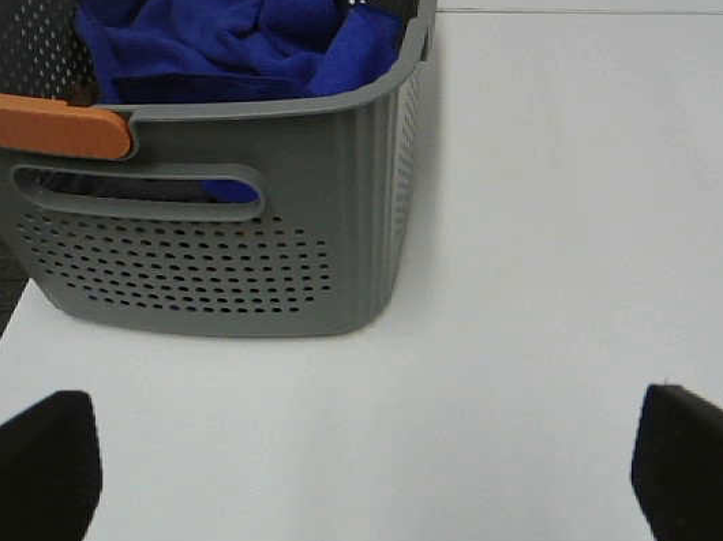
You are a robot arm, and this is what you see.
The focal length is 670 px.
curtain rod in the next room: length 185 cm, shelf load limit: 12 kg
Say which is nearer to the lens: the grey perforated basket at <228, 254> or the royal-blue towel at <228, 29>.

The grey perforated basket, by the look of it.

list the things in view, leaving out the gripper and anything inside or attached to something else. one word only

basket

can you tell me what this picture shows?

a grey perforated basket with an orange handle and blue cloth inside sits on a plain white surface, with two dark gripper tips at the lower edges.

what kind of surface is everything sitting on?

it's a smooth, plain white surface.

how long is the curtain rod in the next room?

the curtain rod is 185 cm long.

